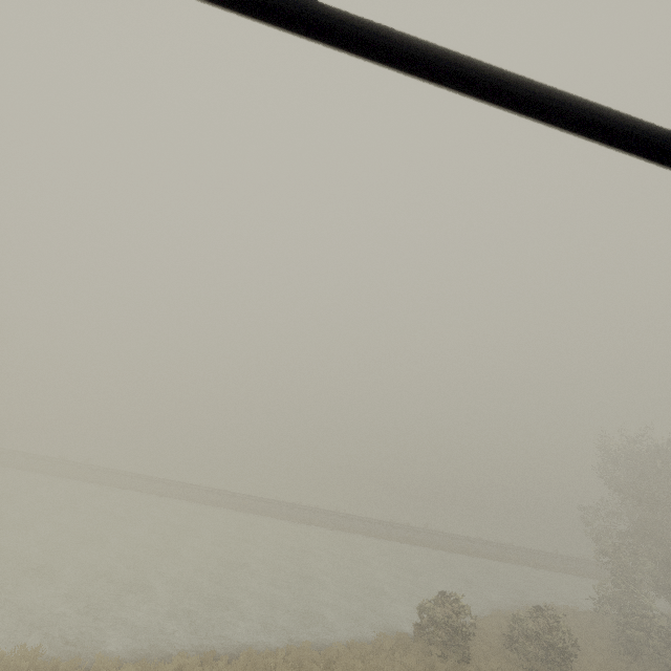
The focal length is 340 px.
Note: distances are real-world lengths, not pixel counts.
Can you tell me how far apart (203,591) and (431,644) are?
13.4m

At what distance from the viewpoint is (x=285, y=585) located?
23.0m

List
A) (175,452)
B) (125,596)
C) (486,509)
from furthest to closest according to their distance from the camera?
1. (486,509)
2. (175,452)
3. (125,596)

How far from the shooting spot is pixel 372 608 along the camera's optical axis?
72.8ft

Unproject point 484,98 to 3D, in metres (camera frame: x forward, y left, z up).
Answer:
(0.72, -0.32, 0.51)

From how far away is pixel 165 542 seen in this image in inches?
1029

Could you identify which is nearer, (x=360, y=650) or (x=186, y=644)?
(x=186, y=644)

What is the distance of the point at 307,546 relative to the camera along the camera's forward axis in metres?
31.2

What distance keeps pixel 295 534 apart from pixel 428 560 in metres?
13.8

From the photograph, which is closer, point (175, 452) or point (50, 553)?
point (50, 553)

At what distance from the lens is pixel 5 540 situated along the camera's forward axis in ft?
70.7

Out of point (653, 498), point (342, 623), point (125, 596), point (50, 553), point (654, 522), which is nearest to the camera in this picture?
point (125, 596)

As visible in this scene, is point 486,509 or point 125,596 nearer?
point 125,596

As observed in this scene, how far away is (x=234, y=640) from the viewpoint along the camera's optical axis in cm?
1627

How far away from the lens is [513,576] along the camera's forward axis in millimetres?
34656

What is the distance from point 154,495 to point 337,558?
2071 cm
